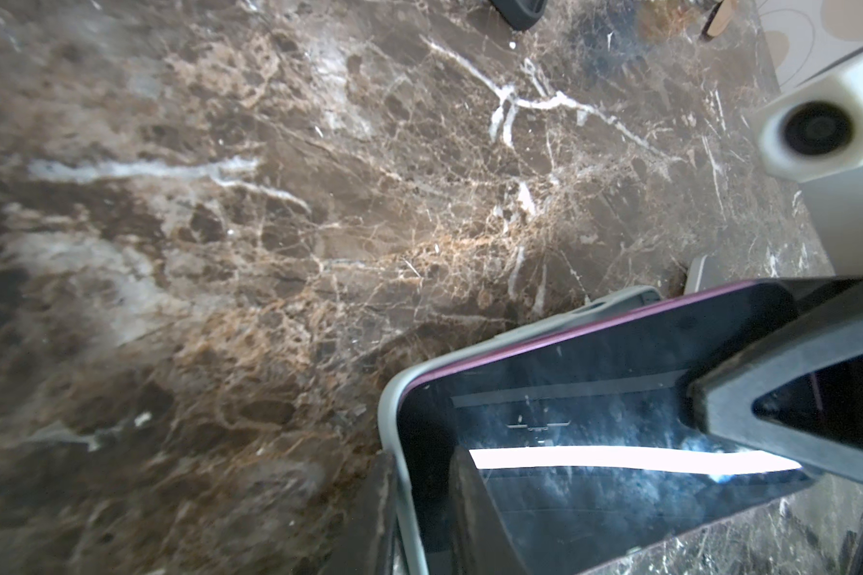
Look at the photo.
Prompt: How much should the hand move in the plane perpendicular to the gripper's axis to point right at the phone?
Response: right by 4.7 cm, up by 0.9 cm

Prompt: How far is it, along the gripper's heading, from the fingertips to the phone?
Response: 1.7 cm

